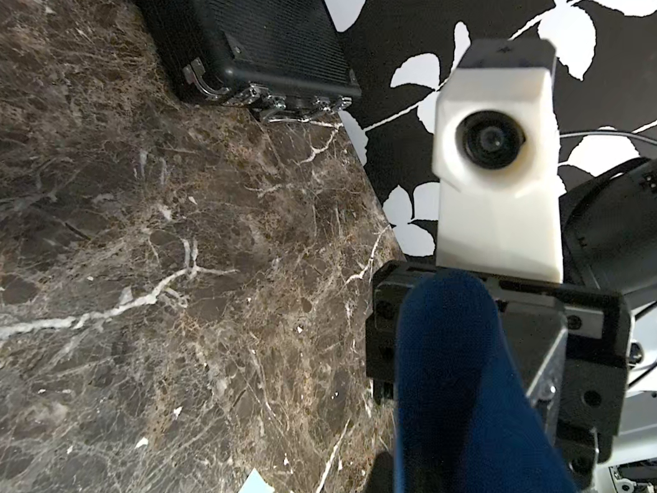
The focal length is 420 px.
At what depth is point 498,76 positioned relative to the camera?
0.345 feet

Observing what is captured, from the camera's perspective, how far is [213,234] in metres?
0.40

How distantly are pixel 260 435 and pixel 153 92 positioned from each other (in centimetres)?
29.2

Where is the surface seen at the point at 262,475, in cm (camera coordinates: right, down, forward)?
(-4.8, 17.2, 36.0)

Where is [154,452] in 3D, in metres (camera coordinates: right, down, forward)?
(-0.108, 0.125, 0.304)

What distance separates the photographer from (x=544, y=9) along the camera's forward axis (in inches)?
22.76

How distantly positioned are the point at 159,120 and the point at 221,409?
23.5cm

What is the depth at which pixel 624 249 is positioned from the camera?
0.17 m

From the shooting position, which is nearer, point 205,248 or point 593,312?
point 593,312

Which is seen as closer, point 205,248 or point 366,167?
point 205,248

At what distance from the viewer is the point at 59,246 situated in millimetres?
302

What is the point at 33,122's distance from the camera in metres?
0.32

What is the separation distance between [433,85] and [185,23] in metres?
0.43

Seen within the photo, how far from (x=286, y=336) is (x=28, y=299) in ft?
0.68

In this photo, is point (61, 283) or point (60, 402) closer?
point (60, 402)

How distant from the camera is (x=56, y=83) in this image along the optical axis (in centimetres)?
33.6

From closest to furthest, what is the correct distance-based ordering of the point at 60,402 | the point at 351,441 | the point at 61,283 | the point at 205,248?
the point at 60,402, the point at 61,283, the point at 205,248, the point at 351,441

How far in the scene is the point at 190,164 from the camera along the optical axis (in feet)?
1.34

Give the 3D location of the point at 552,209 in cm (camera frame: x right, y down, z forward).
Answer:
(7.2, -1.1, 12.3)

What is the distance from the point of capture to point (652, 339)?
0.23 meters

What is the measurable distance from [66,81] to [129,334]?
178 millimetres

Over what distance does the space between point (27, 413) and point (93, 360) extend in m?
0.04

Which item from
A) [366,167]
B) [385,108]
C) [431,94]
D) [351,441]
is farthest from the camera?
[366,167]
